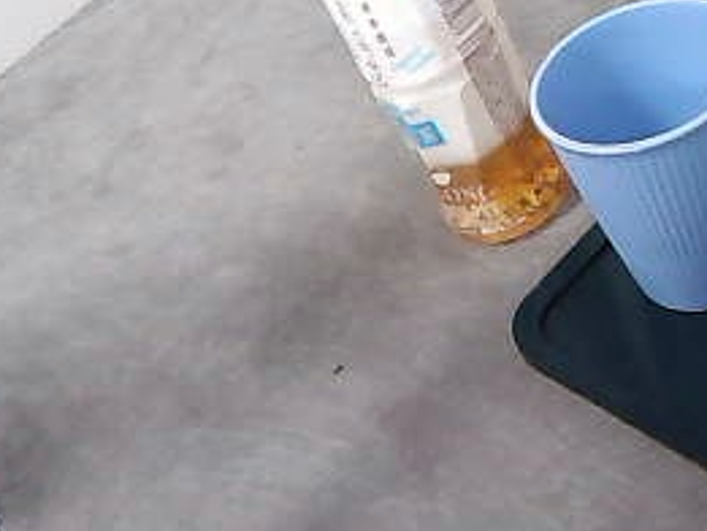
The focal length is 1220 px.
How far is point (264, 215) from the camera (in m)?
0.657
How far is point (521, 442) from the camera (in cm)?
48.8
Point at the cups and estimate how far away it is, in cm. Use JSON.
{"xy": [659, 150], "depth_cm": 42.0}
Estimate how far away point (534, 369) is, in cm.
51.0
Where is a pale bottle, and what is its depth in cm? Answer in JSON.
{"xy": [421, 31], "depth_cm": 49.5}
